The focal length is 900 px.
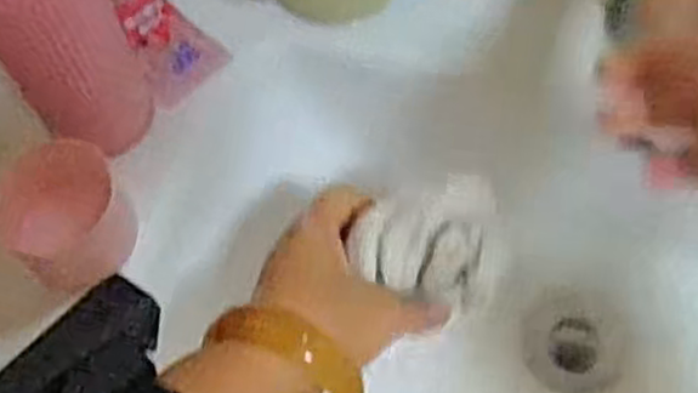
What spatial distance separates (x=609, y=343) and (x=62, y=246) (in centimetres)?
33.2

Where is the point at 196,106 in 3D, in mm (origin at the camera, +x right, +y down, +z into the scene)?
(-89, -53, 523)

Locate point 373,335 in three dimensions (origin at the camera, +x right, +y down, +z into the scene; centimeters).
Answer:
(1.1, 6.3, 41.7)

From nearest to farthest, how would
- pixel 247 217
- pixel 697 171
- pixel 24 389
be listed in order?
1. pixel 697 171
2. pixel 24 389
3. pixel 247 217

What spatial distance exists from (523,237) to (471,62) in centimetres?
11.8

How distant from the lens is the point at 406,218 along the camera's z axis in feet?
1.41

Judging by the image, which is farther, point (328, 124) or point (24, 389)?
point (328, 124)

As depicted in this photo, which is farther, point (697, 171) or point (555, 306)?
point (555, 306)

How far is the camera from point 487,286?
58.0 centimetres

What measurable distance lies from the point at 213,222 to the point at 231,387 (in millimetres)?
185

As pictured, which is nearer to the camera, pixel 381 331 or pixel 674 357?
pixel 381 331

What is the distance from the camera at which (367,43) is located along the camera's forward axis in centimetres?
55.6

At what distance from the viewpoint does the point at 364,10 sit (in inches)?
20.37

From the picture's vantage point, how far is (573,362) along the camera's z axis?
0.57m

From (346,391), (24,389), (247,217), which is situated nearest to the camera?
(24,389)

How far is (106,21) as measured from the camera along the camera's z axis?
44.1 cm

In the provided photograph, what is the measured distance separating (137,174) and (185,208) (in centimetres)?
3.5

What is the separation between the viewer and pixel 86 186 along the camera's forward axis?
455mm

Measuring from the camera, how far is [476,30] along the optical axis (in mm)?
562

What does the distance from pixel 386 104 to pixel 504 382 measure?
186mm

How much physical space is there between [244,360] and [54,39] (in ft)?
0.59

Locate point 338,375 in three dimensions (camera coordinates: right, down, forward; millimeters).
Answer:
(-5, 75, 386)

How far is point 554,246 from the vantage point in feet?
1.92
